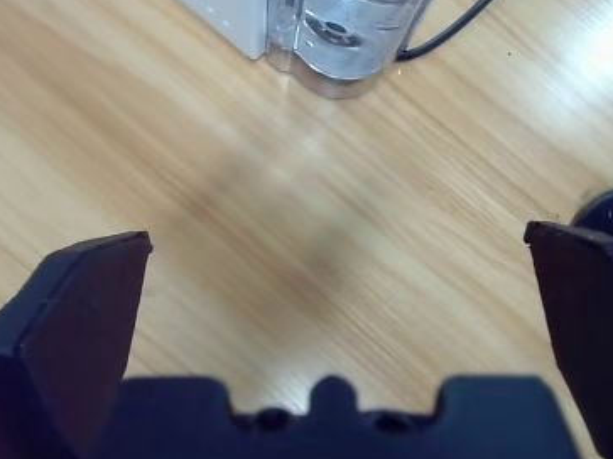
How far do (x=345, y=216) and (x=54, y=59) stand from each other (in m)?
0.198

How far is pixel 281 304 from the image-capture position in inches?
11.68

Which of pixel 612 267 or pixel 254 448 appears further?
pixel 612 267

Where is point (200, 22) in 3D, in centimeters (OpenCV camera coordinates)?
(-6.7, -13.1, 33.1)

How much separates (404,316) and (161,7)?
247 millimetres

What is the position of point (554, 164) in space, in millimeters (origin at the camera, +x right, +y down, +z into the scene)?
(169, -44, 338)

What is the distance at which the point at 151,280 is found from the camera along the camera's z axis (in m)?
0.292

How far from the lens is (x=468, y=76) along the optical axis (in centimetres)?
34.5

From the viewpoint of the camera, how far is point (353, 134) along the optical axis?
0.326 meters

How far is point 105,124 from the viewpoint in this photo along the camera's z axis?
30.9cm

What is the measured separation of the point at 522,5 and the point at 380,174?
0.169 m

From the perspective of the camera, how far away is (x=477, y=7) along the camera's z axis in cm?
35.1

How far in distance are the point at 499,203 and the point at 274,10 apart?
0.597 feet

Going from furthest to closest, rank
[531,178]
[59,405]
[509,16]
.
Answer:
1. [509,16]
2. [531,178]
3. [59,405]

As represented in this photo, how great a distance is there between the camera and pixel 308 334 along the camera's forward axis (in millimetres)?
294

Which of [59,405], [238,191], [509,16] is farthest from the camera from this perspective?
[509,16]

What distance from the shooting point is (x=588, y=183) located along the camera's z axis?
33.8cm

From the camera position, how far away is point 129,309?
0.352 feet

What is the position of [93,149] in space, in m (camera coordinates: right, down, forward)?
(-0.125, -0.047, 0.305)

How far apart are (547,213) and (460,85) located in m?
0.105

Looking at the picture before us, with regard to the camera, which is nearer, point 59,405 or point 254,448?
point 254,448

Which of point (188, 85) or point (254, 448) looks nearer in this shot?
point (254, 448)

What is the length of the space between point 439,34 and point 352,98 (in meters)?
0.077
